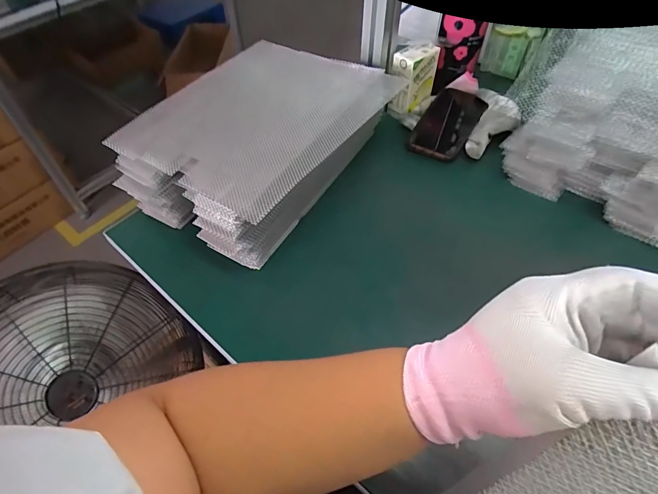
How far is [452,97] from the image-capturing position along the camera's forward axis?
0.769 m

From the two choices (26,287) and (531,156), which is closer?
(531,156)

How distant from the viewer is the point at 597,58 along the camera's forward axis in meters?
0.474

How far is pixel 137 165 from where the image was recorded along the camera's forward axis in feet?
1.658

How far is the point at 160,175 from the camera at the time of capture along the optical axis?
0.501m

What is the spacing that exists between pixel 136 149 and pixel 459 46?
525mm

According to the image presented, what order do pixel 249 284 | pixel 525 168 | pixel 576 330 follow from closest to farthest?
pixel 576 330 < pixel 249 284 < pixel 525 168

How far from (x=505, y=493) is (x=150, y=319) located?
78.6cm

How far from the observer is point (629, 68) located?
1.511ft

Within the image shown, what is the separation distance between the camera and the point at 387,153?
0.660 meters

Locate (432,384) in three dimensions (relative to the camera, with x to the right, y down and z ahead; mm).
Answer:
(56, 74, 222)

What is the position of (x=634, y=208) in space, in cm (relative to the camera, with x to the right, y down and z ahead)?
(37.2, -4.7, 51.7)

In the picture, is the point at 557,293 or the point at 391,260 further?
the point at 391,260

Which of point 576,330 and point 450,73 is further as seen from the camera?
point 450,73

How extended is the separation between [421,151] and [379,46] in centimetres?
17.1

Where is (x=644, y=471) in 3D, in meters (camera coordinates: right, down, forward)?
(0.155, 0.111, 0.210)

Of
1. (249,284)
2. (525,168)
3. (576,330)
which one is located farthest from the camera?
(525,168)

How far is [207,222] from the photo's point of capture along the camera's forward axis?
1.560ft

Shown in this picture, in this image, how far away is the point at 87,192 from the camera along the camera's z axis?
4.966 feet

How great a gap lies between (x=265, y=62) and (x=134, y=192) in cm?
30.1

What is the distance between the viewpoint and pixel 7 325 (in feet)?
2.151

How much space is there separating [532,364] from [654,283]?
0.065m

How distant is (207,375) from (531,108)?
52.2 cm
